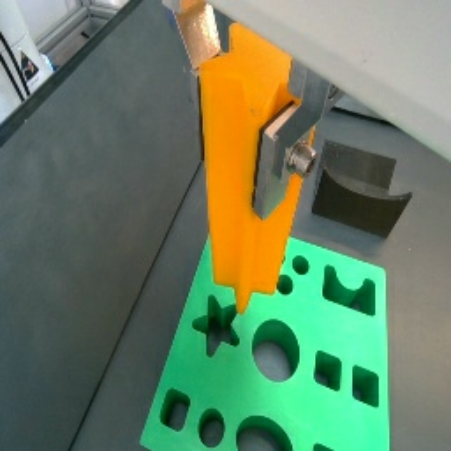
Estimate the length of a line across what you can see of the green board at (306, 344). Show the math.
Physical size ≈ 23.9 cm
Edges: (173, 344), (386, 344)
Size in the image = 386 - 173 = 213 px
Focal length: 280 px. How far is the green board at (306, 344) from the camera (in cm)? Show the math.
Distance from the camera = focal length × physical size / size in the image = 280 × 23.9 / 213 = 31.4 cm
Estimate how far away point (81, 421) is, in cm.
31.8
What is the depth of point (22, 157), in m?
0.31
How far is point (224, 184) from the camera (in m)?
0.16
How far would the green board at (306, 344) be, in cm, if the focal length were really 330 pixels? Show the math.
Distance from the camera = focal length × physical size / size in the image = 330 × 23.9 / 213 = 37.0 cm
